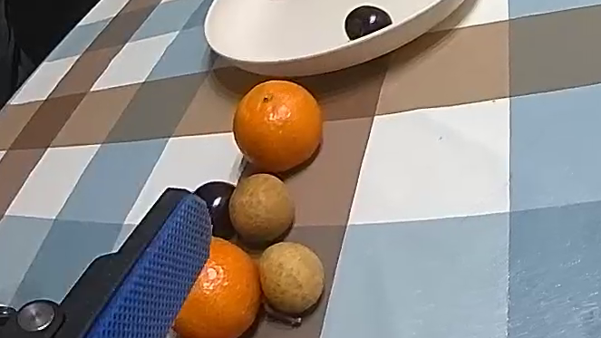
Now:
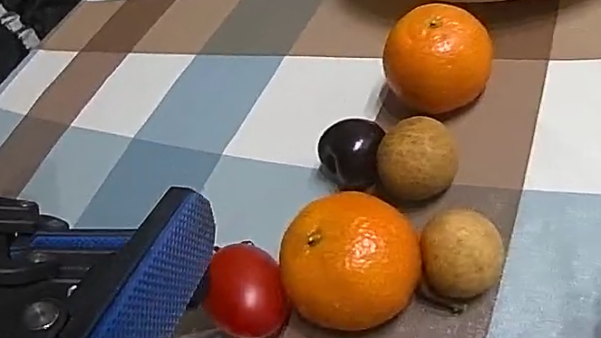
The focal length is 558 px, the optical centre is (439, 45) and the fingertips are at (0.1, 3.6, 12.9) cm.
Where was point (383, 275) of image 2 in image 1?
[225, 296]
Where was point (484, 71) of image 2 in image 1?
[314, 132]
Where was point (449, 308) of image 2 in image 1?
[288, 323]
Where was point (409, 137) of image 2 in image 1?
[247, 190]
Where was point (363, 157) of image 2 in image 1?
[220, 211]
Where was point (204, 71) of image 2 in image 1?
[108, 157]
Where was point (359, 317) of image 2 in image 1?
[213, 334]
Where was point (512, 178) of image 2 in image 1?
[339, 216]
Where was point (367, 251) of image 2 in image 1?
[212, 281]
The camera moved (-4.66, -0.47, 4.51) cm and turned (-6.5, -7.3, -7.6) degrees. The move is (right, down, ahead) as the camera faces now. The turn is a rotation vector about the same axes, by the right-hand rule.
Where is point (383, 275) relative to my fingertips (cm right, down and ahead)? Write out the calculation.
Match in image 1: (225, 296)
Lens distortion: too large to triangulate
Depth by eye ≈ 14.3 cm
Right of the camera ≈ -1.5 cm
Down from the camera ≈ 6.3 cm
Offset = (right, down, depth) − fingertips = (-1.5, 6.3, 14.3) − (0.1, 3.6, 12.9) = (-1.6, 2.7, 1.4) cm
Would closing now pinch that exact spot? no
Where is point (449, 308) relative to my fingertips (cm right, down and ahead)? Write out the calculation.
Match in image 1: (288, 323)
Lens distortion: too large to triangulate
Depth by eye ≈ 15.8 cm
Right of the camera ≈ 0.3 cm
Down from the camera ≈ 8.1 cm
Offset = (right, down, depth) − fingertips = (0.3, 8.1, 15.8) − (0.1, 3.6, 12.9) = (0.2, 4.5, 2.9) cm
Would closing now pinch that exact spot? no
